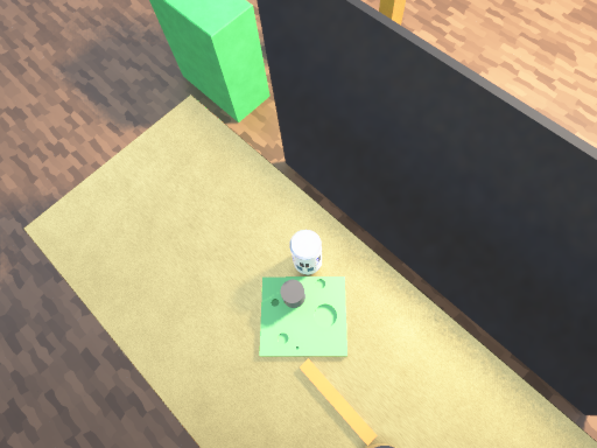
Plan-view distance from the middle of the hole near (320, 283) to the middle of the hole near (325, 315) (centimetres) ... 7.1 cm
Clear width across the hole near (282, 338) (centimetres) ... 2.4 cm
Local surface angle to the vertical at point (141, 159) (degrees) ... 90 degrees
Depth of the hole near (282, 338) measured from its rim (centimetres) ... 0.7 cm
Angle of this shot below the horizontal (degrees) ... 68 degrees
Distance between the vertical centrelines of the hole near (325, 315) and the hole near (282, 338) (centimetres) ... 10.4 cm
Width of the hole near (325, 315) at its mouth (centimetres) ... 5.0 cm
